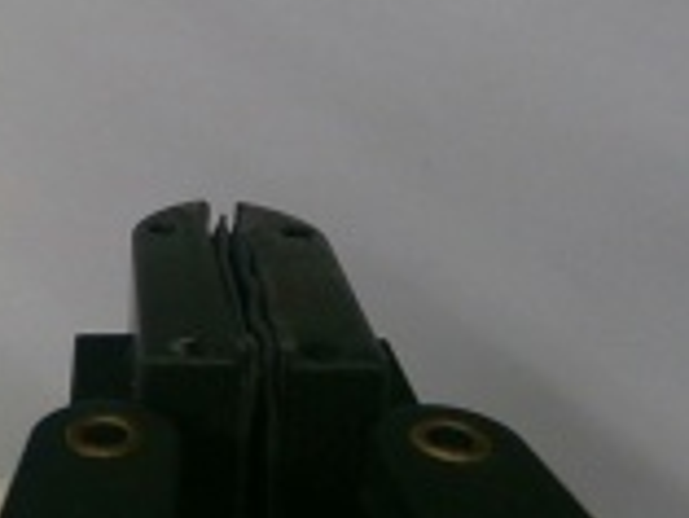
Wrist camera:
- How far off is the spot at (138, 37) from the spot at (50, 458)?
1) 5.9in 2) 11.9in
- 1)
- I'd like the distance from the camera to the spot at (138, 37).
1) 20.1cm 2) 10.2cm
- 1)
